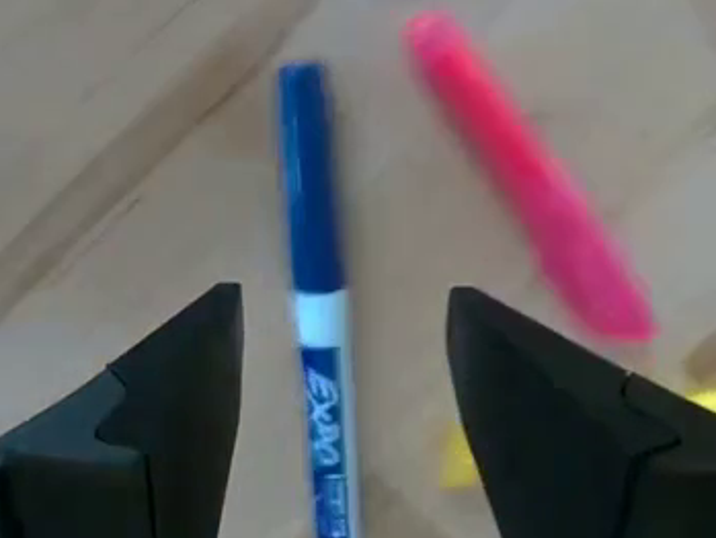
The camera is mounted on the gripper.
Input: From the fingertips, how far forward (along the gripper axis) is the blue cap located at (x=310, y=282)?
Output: 2.8 cm.
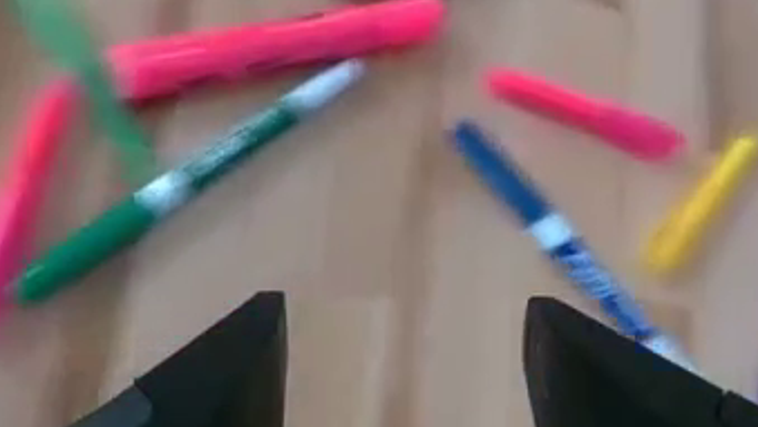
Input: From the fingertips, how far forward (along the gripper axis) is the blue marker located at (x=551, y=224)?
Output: 15.6 cm.
